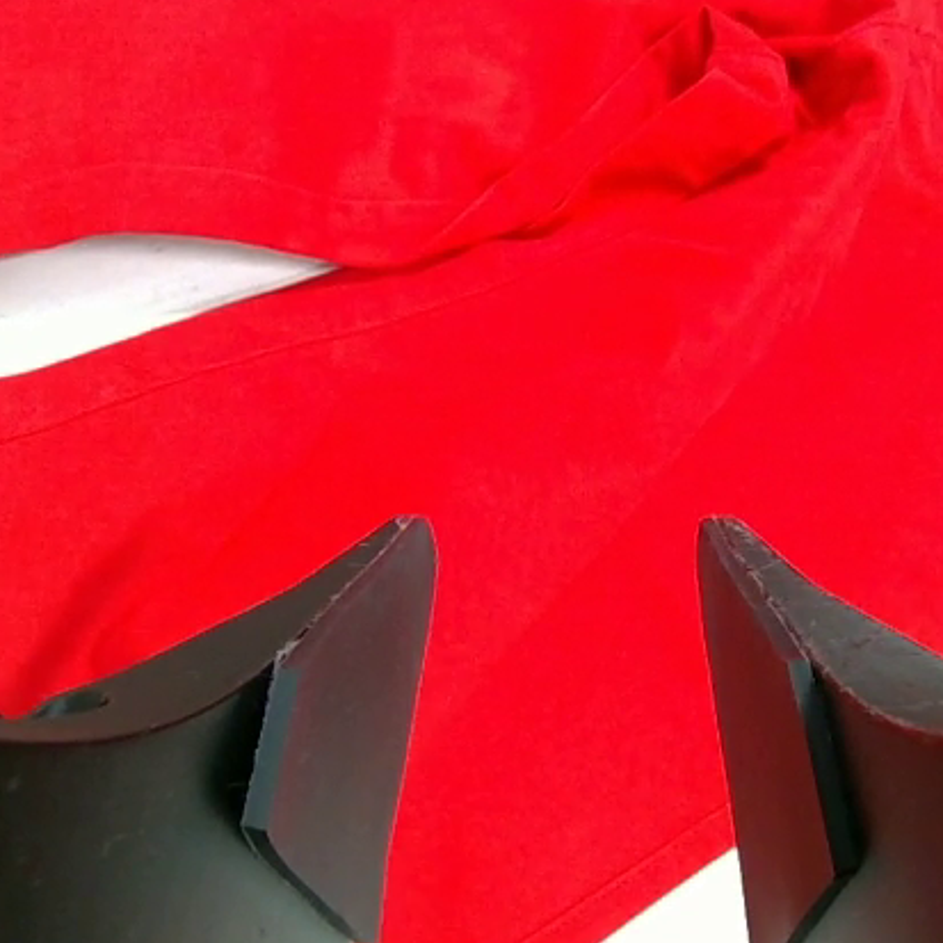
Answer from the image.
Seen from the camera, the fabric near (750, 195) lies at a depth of 30.6 centimetres.
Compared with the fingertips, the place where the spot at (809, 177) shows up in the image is higher.
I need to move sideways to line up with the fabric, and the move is 6.0 centimetres right.
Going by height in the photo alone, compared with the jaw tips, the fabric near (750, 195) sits higher.
